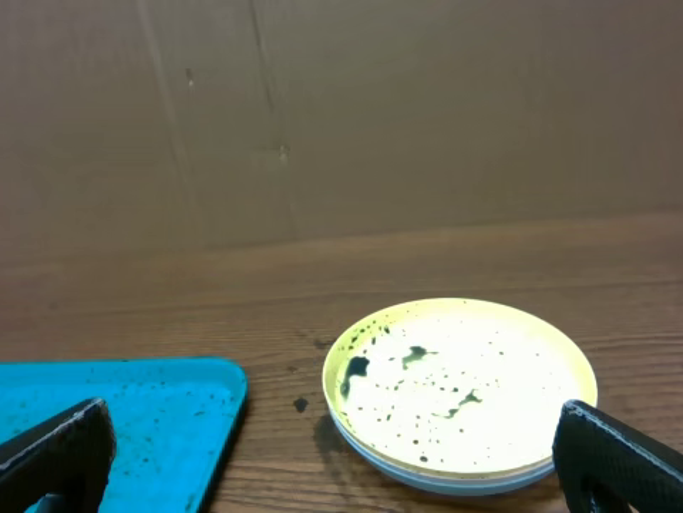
Prompt: Is distance camera to pixel 43,77 smaller than 13 in?
Response: no

Prompt: Is the distance from the camera to pixel 120,241 smaller than the distance from the camera to pixel 508,284?
Response: no

Prompt: Can you tell how far pixel 379,237 is from the camera (inches)?
Response: 24.4

Prompt: What's the camera depth reading for pixel 279,479 (inches)?
Response: 11.8

Prompt: How far is pixel 621,27 from where the picture was taken (inches)?
Response: 18.8

Prompt: Give me the range from the camera to pixel 555,250. In inches, please.
Response: 20.3

